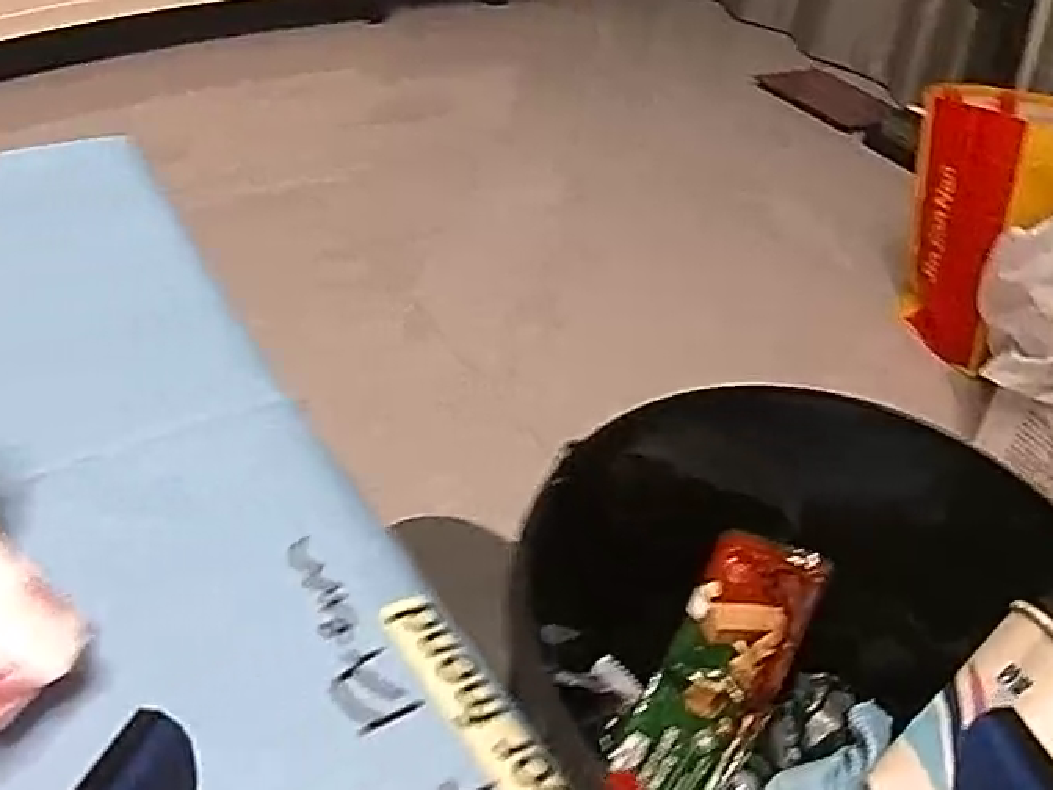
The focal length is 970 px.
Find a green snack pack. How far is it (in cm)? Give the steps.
Position in the image: (721, 685)
Endpoints: (666, 652), (771, 708)
Size in the image = √((771 − 666)² + (708 − 652)²) = 119 px
Actual size ≈ 4.6 cm
Depth = focal length × actual size / size in the image = 970 × 4.6 / 119 = 37.5 cm
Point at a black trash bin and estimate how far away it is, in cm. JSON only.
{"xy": [611, 466], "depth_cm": 32.8}
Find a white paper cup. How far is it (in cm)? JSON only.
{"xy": [1050, 685], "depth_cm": 27.9}
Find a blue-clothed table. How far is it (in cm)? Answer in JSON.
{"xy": [235, 638], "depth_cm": 24.8}
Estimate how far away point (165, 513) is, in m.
0.276
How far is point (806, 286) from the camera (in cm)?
129.5
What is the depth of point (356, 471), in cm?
90.1
